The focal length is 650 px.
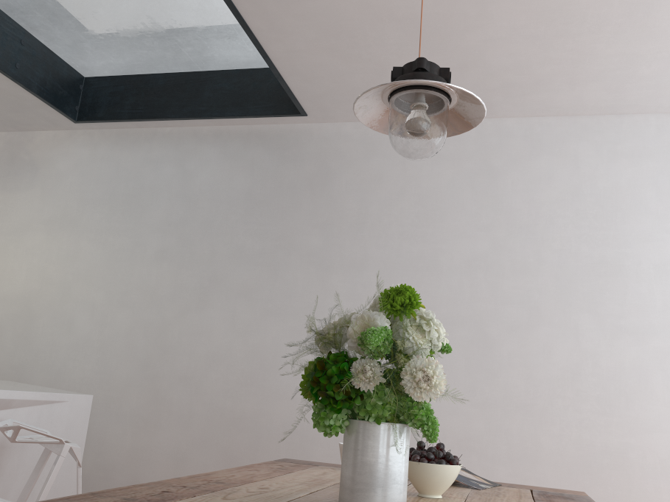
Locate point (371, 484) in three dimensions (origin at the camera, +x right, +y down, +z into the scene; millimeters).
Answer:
(68, 433, 1215)

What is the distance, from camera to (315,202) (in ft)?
12.1

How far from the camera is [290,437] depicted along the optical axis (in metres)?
3.40

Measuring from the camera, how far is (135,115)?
13.0 feet

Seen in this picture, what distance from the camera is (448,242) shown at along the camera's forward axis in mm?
3436

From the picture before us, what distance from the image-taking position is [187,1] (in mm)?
3237

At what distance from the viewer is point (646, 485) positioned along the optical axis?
294 cm

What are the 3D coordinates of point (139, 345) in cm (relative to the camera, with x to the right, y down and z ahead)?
(-111, 54, 374)

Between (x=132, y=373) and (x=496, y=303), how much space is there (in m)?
2.05

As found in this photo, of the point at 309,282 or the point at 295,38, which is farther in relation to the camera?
the point at 309,282

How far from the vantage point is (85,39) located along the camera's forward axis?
3.69 meters

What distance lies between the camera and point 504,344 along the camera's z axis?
3.24 meters

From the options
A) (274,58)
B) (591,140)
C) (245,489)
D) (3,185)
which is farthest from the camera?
(3,185)

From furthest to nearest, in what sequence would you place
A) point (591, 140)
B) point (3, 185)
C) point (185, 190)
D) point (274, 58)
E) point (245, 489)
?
1. point (3, 185)
2. point (185, 190)
3. point (591, 140)
4. point (274, 58)
5. point (245, 489)

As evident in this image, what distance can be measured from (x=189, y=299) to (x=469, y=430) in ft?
5.55

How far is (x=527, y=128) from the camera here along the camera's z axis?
11.4 feet

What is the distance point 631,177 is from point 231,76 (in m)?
2.29

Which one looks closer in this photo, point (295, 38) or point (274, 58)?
point (295, 38)

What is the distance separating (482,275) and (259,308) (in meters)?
1.21

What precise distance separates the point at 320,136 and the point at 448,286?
45.4 inches

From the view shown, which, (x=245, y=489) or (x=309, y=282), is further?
(x=309, y=282)

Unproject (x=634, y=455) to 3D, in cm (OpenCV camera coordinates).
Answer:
(136, 93, 298)

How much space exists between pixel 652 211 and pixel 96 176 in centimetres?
321
